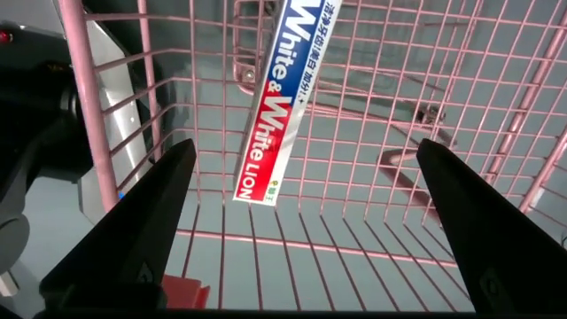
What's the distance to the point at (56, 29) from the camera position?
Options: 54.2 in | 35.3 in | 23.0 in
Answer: 23.0 in
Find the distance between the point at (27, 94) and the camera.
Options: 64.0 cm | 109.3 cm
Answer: 64.0 cm
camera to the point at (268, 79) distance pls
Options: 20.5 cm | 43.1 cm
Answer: 20.5 cm
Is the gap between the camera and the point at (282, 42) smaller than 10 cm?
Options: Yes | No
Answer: No
